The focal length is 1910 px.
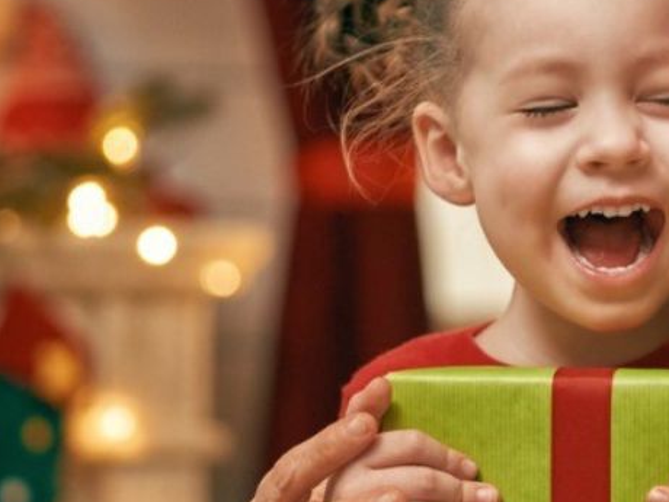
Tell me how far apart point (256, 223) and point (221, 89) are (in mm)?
265

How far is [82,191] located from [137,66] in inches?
21.6

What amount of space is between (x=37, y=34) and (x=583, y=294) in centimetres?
247

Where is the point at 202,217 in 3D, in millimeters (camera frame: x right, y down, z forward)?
(-247, -63, 3616)

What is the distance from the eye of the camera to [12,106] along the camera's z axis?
11.4ft

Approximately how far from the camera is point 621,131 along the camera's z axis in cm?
116

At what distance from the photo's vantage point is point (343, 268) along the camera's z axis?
3.49m

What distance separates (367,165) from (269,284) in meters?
0.53

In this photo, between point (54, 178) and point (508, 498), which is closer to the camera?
point (508, 498)

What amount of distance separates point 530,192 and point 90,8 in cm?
254

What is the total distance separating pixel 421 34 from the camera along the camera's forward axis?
52.2 inches

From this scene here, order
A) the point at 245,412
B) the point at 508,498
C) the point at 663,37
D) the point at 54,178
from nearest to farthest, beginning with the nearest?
the point at 508,498 < the point at 663,37 < the point at 54,178 < the point at 245,412

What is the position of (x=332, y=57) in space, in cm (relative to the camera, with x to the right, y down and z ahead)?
(0, -14, 143)

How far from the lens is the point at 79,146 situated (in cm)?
332

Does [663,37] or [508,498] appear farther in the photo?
[663,37]

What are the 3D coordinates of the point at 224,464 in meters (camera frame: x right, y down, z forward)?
(-0.21, 0.42, 3.73)

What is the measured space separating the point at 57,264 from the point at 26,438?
29 centimetres

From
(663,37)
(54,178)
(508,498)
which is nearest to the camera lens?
(508,498)

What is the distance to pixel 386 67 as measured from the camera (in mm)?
1409

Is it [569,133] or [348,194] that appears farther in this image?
[348,194]

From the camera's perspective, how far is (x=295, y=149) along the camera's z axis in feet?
11.4

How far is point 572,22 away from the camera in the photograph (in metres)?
1.18

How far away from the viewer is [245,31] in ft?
12.1
